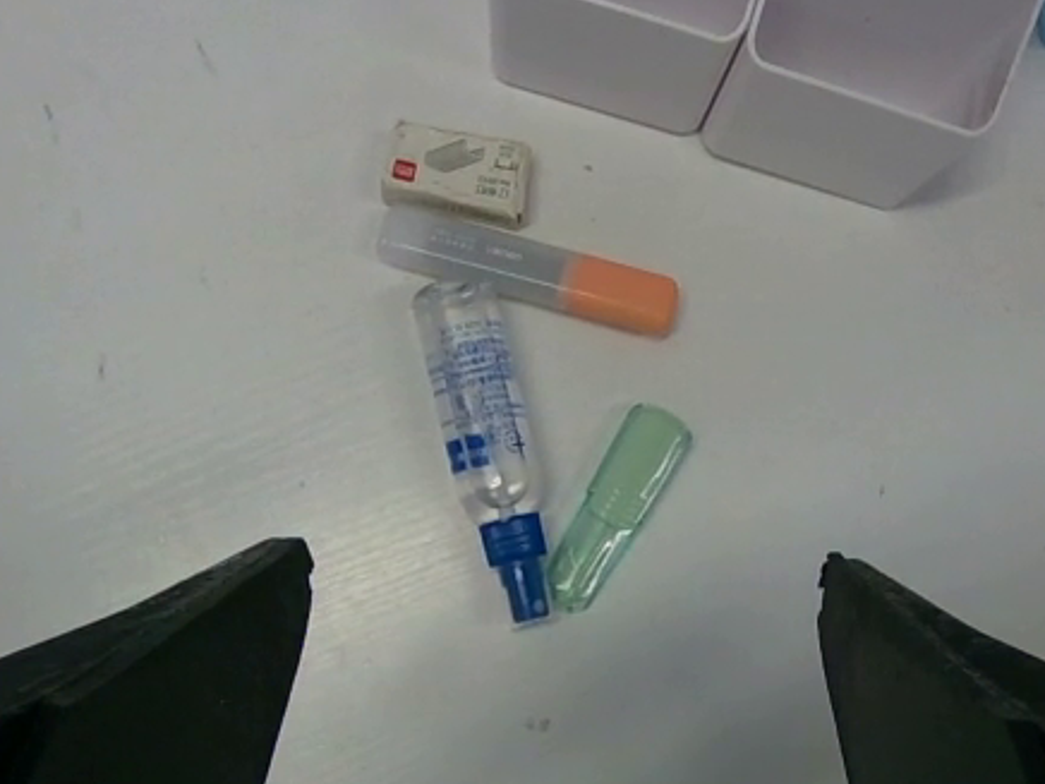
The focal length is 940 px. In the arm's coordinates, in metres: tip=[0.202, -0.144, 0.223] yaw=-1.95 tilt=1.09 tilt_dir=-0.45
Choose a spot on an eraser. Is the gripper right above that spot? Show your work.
Eraser: pixel (461, 173)
Spot straight below the gripper: (509, 616)
Error right in the picture ≈ -0.023 m
Error up in the picture ≈ 0.168 m
Picture right, in the arm's axes = (cos(yaw), sin(yaw)) = (cos(-1.95), sin(-1.95)) = (-0.370, -0.929)
Picture up, in the arm's axes = (-sin(yaw), cos(yaw)) = (0.929, -0.370)
Move = error right × picture right + error up × picture up = -0.023 × (-0.370, -0.929) + 0.168 × (0.929, -0.370) = (0.165, -0.041) m
New position = tip + move = (0.202, -0.144) + (0.165, -0.041) = (0.367, -0.185) m
Length of the move = √(0.165² + (-0.041)²) = 0.170 m
Lined up (within 0.02 m)? 0.170 ≥ 0.02, so no
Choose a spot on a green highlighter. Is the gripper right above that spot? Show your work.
Green highlighter: pixel (653, 442)
Spot straight below the gripper: (509, 616)
Error right in the picture ≈ 0.054 m
Error up in the picture ≈ 0.067 m
Picture right, in the arm's axes = (cos(yaw), sin(yaw)) = (cos(-1.95), sin(-1.95)) = (-0.370, -0.929)
Picture up, in the arm's axes = (-sin(yaw), cos(yaw)) = (0.929, -0.370)
Move = error right × picture right + error up × picture up = 0.054 × (-0.370, -0.929) + 0.067 × (0.929, -0.370) = (0.042, -0.075) m
New position = tip + move = (0.202, -0.144) + (0.042, -0.075) = (0.244, -0.219) m
Length of the move = √(0.042² + (-0.075)²) = 0.086 m
Lined up (within 0.02 m)? 0.086 ≥ 0.02, so no
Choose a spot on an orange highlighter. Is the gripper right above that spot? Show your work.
Orange highlighter: pixel (593, 288)
Spot straight below the gripper: (509, 616)
Error right in the picture ≈ 0.029 m
Error up in the picture ≈ 0.125 m
Picture right, in the arm's axes = (cos(yaw), sin(yaw)) = (cos(-1.95), sin(-1.95)) = (-0.370, -0.929)
Picture up, in the arm's axes = (-sin(yaw), cos(yaw)) = (0.929, -0.370)
Move = error right × picture right + error up × picture up = 0.029 × (-0.370, -0.929) + 0.125 × (0.929, -0.370) = (0.105, -0.073) m
New position = tip + move = (0.202, -0.144) + (0.105, -0.073) = (0.307, -0.217) m
Length of the move = √(0.105² + (-0.073)²) = 0.128 m
Lined up (within 0.02 m)? 0.128 ≥ 0.02, so no
